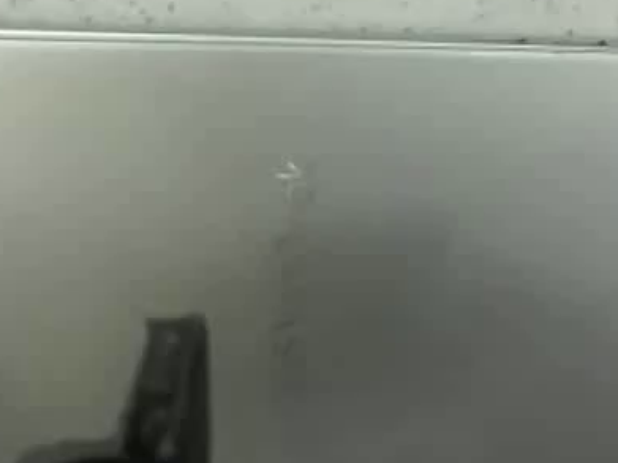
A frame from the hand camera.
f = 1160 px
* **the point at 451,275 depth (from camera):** 11.6 in.
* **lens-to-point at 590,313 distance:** 11.9 in.
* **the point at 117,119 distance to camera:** 10.8 in.
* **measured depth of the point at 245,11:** 11.1 in.
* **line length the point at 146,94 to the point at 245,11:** 1.3 in.
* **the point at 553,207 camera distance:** 11.4 in.
